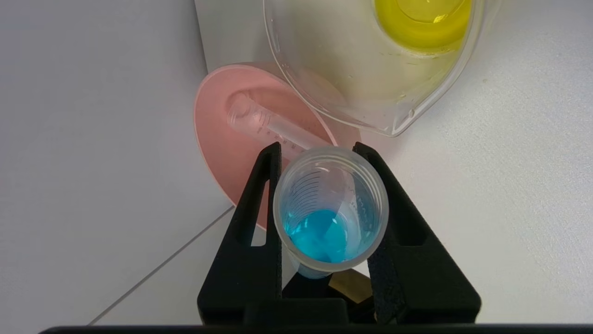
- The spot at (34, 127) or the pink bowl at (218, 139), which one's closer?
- the spot at (34, 127)
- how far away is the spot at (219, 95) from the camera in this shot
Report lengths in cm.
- 24.9 cm
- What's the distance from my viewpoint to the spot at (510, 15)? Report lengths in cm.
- 16.3 cm
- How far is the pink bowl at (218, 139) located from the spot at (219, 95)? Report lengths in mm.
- 45 mm
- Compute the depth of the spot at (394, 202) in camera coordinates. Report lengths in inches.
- 3.6 in
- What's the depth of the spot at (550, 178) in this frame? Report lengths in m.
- 0.190 m
